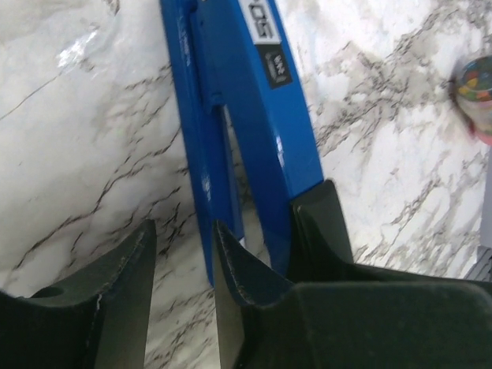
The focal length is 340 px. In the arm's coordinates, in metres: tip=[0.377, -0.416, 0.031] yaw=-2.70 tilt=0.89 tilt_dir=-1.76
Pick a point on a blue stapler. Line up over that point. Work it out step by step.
Blue stapler: pixel (236, 80)
Spot straight below the gripper: (168, 220)
Offset right in the picture ≈ 0.006 m
Offset up in the picture ≈ 0.059 m
Picture right, in the arm's axes = (cos(yaw), sin(yaw)) = (cos(-2.70), sin(-2.70)) = (-0.904, -0.427)
Picture up, in the arm's axes = (-sin(yaw), cos(yaw)) = (0.427, -0.904)
Move = offset right · picture right + offset up · picture up = 0.006 · (-0.904, -0.427) + 0.059 · (0.427, -0.904) = (0.020, -0.056) m
Target = tip + move = (0.377, -0.416) + (0.020, -0.056) = (0.397, -0.472) m
Distance to move = √(0.020² + (-0.056)²) = 0.059 m
Lined up already (within 0.02 m)? 0.059 ≥ 0.02, so no
